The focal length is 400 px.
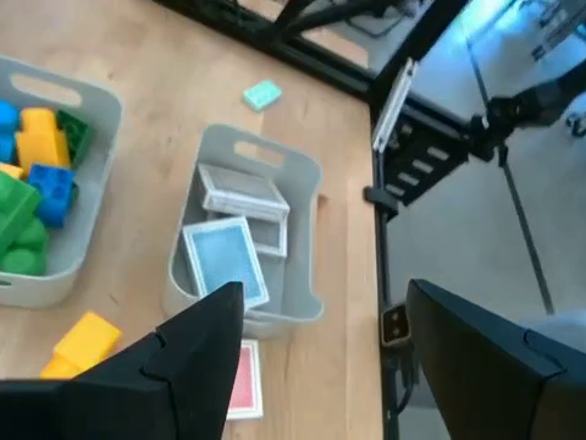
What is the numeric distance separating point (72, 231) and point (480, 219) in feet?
7.550

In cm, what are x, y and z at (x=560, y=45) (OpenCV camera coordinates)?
(290.5, -188.7, 430.8)

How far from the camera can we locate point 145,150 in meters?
0.447

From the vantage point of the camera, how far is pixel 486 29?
4115mm

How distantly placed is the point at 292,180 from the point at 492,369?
1.303ft

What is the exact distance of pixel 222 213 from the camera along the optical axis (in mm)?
420

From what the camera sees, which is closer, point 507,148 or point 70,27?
point 70,27

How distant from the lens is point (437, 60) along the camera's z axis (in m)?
3.203

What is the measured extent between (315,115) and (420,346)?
563 millimetres

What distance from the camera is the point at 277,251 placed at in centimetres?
42.8

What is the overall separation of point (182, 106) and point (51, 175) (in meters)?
0.213

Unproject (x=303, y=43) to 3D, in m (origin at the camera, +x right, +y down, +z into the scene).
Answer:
(0.017, -0.301, 0.676)

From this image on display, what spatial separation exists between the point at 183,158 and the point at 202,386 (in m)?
0.422

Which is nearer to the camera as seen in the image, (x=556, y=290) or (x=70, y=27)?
(x=70, y=27)

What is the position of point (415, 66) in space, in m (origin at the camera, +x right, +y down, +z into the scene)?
(0.197, -0.247, 0.640)

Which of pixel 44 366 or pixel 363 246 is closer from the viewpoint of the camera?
pixel 44 366

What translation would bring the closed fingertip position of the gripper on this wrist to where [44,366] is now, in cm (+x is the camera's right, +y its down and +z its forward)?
(-20.1, 9.3, 19.0)

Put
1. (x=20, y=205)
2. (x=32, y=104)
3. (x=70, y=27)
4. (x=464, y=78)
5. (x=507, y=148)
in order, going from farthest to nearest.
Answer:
(x=464, y=78) → (x=507, y=148) → (x=70, y=27) → (x=32, y=104) → (x=20, y=205)

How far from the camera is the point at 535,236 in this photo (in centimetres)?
243.7

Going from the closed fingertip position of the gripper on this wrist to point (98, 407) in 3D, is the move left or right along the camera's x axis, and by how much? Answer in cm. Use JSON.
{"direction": "left", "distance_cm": 2.9}

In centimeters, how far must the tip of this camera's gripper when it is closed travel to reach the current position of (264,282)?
28.6

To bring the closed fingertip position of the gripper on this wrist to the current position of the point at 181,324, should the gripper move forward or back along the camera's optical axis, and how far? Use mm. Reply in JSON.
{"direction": "back", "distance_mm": 32}

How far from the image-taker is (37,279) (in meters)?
0.256

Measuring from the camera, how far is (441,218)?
211.3cm

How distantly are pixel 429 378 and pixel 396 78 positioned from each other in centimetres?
64.4

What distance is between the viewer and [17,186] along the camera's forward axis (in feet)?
0.951

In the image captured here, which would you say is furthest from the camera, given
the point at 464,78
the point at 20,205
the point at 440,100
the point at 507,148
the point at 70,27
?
the point at 464,78
